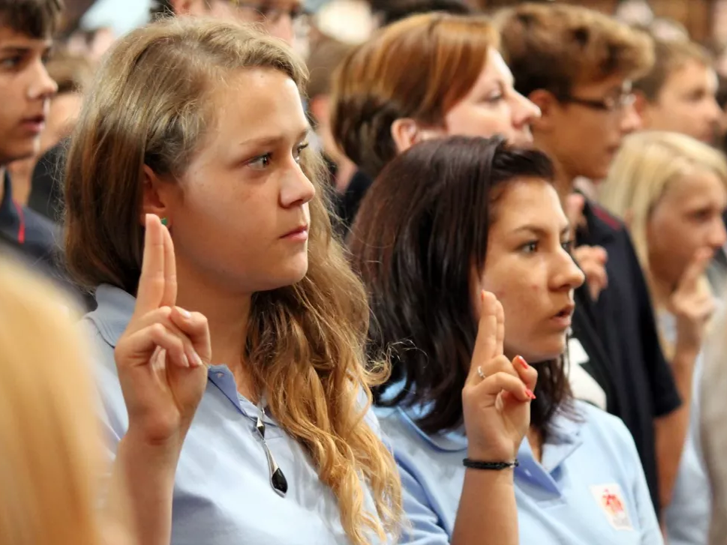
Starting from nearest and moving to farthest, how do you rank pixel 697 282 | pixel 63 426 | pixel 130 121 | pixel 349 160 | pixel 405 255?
1. pixel 63 426
2. pixel 130 121
3. pixel 405 255
4. pixel 349 160
5. pixel 697 282

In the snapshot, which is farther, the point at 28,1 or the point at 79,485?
the point at 28,1

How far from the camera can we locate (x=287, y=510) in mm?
3232

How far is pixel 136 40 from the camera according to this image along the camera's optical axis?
11.6 feet

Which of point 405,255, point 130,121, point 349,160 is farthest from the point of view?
point 349,160

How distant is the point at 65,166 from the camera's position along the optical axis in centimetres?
354

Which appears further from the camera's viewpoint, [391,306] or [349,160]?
[349,160]

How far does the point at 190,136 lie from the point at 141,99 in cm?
10

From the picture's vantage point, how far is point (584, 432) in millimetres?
4503

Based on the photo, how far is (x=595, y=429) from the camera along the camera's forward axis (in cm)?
456

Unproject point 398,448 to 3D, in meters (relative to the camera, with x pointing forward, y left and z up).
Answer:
(4.04, -0.06, -0.30)

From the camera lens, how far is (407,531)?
370 cm

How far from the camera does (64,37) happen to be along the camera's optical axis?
29.4 ft

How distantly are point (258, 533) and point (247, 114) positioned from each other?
661 mm

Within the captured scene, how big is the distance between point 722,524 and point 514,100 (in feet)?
9.39

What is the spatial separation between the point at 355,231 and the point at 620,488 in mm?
702

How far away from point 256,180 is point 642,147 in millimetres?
4612

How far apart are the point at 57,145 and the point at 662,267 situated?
3.24 meters

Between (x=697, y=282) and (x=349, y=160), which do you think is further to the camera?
(x=697, y=282)

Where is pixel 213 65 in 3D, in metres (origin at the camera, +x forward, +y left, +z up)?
(3.46, 0.22, 0.30)

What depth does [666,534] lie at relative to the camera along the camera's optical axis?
612 centimetres

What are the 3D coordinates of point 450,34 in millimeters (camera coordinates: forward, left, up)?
(5623, -208, 569)

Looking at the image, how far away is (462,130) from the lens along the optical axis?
18.3 feet
